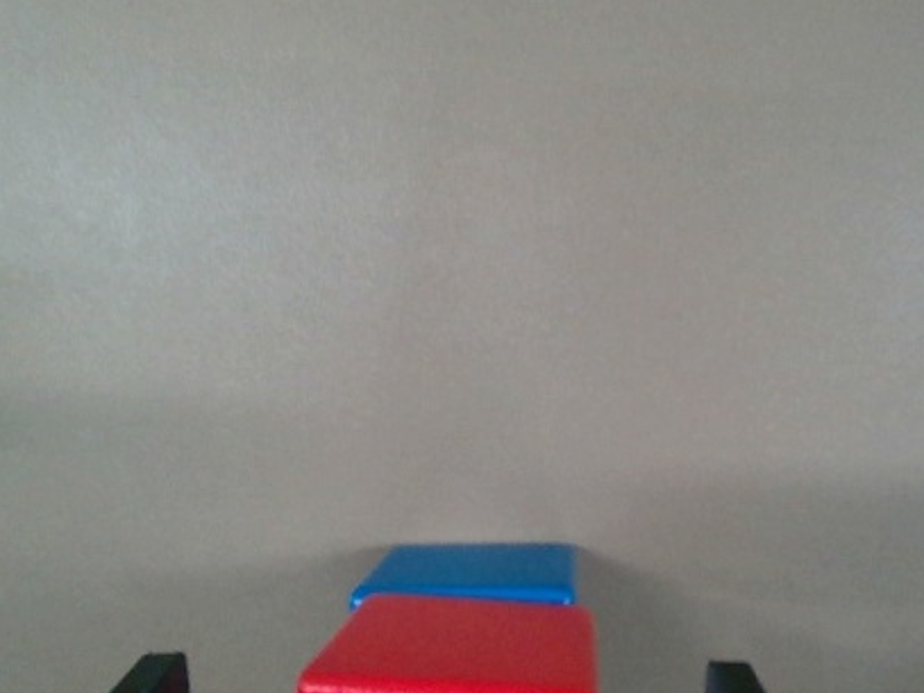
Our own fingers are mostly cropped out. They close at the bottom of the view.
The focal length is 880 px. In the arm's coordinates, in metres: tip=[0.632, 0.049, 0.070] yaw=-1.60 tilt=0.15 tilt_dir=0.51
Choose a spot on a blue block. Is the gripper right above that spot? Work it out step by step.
Blue block: at (491, 573)
Spot straight below the gripper: (456, 682)
Offset right in the image ≈ 0.002 m
Offset up in the image ≈ 0.010 m
Image right, in the arm's axes = (cos(yaw), sin(yaw)) = (cos(-1.60), sin(-1.60)) = (-0.029, -1.000)
Image up, in the arm's axes = (-sin(yaw), cos(yaw)) = (1.000, -0.029)
Move = offset right × image right + offset up × image up = 0.002 × (-0.029, -1.000) + 0.010 × (1.000, -0.029) = (0.010, -0.002) m
New position = tip + move = (0.632, 0.049) + (0.010, -0.002) = (0.642, 0.047) m
Length of the move = √(0.010² + (-0.002)²) = 0.010 m
Lined up (within 0.02 m)? 0.010 < 0.02, so yes
